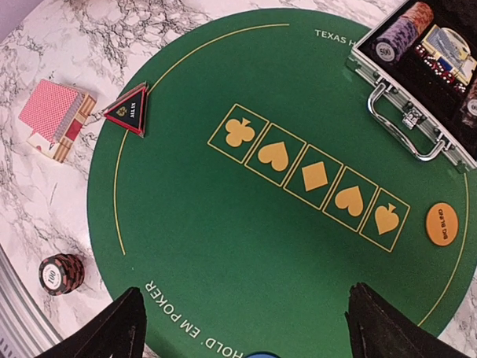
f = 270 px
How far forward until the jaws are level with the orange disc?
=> About 13.0 cm.
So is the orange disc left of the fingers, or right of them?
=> Right, that's it.
